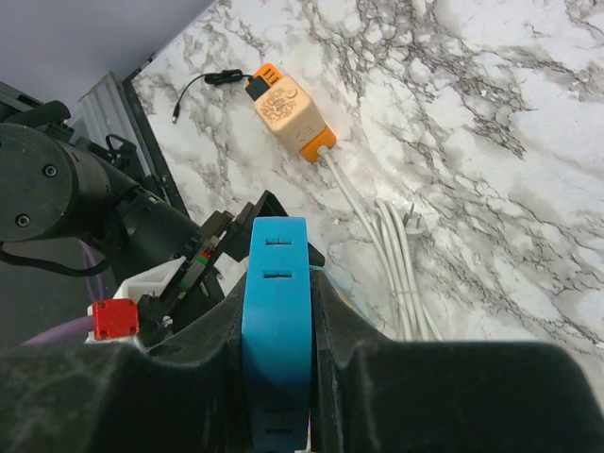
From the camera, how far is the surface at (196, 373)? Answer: Approximately 5.6 centimetres.
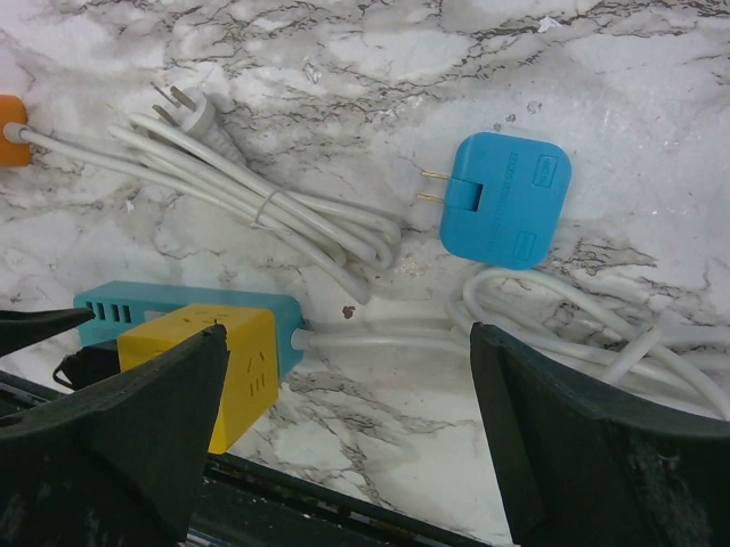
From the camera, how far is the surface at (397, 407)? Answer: Approximately 29.1 centimetres.
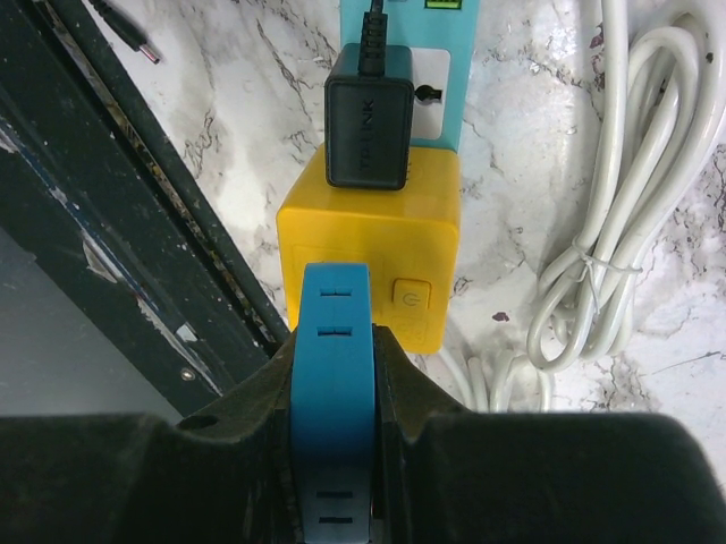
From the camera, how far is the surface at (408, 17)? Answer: Approximately 15.6 centimetres.
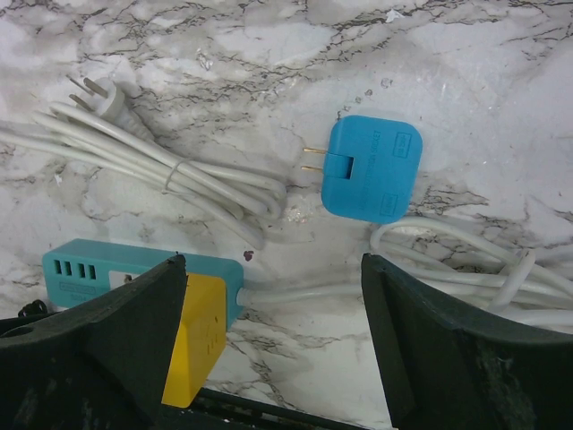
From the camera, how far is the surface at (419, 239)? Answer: Approximately 24.2 centimetres.
